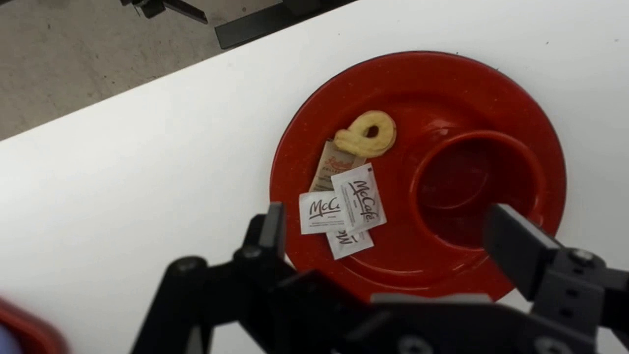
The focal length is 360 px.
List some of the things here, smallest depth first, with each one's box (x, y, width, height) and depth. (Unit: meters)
red chip and dip plate: [270, 52, 296, 249], 0.253 m
red container: [405, 128, 141, 123], 0.323 m
yellow looped cookie: [334, 111, 63, 47], 0.325 m
brown sugar packet: [309, 139, 57, 53], 0.341 m
white sugar packet: [331, 163, 56, 72], 0.344 m
white sugar packet: [299, 191, 45, 44], 0.347 m
white sugar packet: [326, 231, 48, 29], 0.350 m

